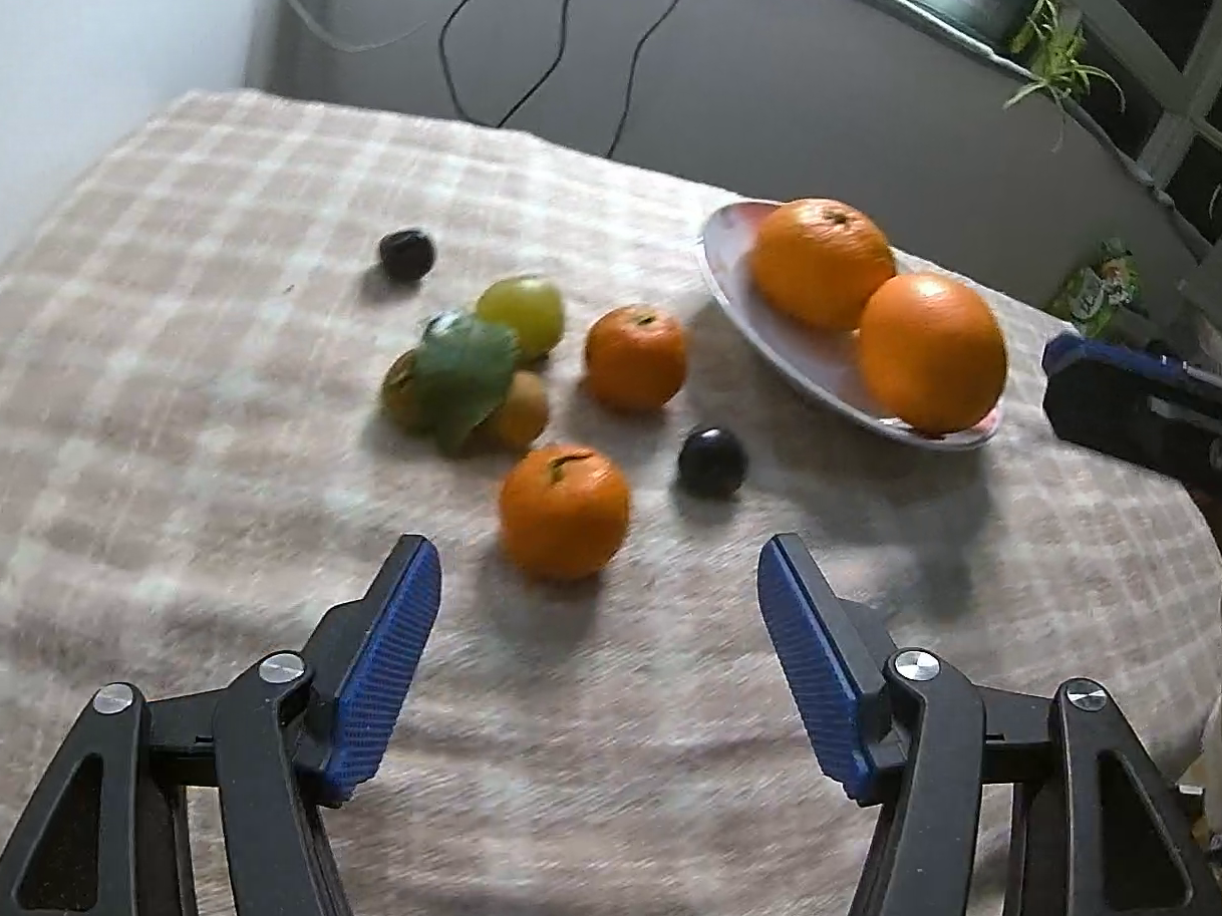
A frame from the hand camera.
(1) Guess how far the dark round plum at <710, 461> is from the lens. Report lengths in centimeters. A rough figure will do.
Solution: 20
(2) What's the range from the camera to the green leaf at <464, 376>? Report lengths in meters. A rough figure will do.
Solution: 0.19
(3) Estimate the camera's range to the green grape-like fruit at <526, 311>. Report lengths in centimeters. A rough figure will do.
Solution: 22
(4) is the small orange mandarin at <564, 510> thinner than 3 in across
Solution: Yes
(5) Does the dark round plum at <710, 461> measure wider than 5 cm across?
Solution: No
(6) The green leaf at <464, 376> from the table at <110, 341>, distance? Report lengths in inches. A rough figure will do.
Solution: 5
